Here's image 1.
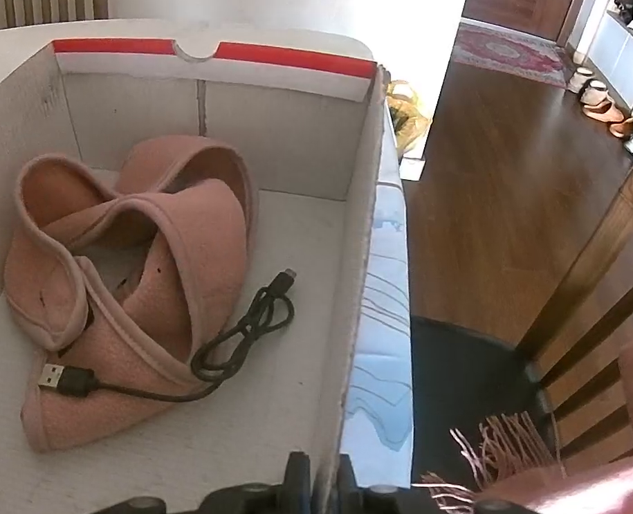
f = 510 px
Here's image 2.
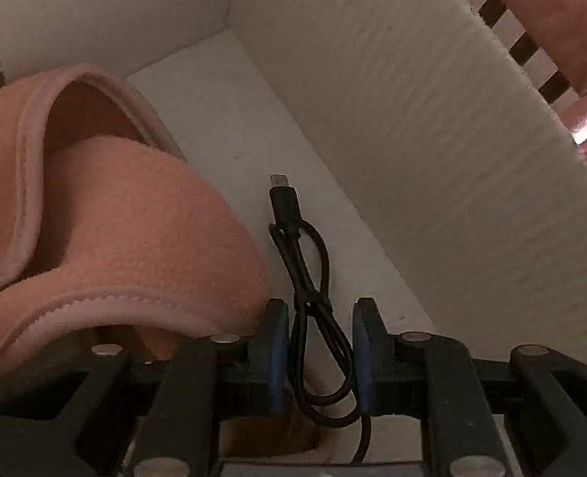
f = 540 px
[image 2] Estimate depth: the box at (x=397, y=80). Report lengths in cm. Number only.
14.6

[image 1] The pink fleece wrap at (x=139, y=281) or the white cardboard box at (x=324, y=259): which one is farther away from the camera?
white cardboard box

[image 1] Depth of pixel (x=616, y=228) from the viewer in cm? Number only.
50.5

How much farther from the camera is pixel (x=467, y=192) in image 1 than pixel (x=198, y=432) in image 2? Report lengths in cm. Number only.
152.1

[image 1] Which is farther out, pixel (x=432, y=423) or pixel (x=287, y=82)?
pixel (x=432, y=423)

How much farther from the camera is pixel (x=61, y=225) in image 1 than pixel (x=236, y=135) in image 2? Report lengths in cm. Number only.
6.2

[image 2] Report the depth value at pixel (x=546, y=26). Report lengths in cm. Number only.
43.3

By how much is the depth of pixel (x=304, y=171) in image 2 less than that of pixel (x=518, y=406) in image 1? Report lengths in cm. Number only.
39.7

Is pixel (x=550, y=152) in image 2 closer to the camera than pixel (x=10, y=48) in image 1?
yes

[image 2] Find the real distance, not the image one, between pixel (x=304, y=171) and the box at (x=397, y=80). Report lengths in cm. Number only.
7.1

